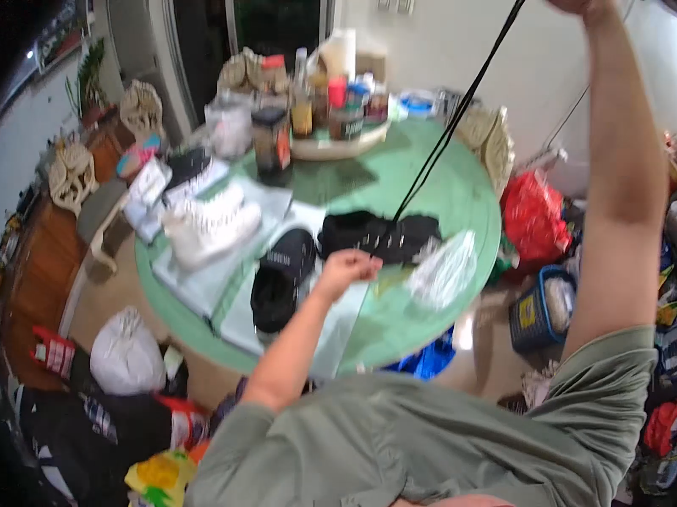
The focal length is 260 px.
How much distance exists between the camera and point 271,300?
47.4 cm

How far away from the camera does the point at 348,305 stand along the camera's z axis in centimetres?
56.9

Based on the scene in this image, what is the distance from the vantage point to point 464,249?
0.57m

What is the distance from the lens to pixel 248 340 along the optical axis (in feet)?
1.79

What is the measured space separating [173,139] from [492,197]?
7.224 ft

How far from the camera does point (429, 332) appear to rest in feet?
1.79

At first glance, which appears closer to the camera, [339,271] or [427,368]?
[339,271]

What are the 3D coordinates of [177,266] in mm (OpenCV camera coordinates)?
(-450, 32, 621)

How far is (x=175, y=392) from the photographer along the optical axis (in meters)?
1.08

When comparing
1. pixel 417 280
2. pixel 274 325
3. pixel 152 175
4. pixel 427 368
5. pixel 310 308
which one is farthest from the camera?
pixel 427 368

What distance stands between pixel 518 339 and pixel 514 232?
2.015 feet

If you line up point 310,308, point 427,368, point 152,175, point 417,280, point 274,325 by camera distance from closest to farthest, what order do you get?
point 310,308
point 274,325
point 417,280
point 152,175
point 427,368

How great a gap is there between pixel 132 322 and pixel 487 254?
1543 millimetres

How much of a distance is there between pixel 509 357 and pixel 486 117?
124.5 cm

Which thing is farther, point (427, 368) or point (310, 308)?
point (427, 368)

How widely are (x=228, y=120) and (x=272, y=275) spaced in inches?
24.30

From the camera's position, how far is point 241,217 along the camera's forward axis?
645 mm

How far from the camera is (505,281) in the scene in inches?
55.70

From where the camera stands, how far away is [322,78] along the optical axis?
2.551 feet

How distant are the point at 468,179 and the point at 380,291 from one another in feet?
1.83

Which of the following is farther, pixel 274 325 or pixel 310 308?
pixel 274 325

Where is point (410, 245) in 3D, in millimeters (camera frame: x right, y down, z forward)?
(170, -21, 603)

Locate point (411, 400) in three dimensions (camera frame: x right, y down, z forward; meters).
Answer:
(0.079, 0.168, 0.255)
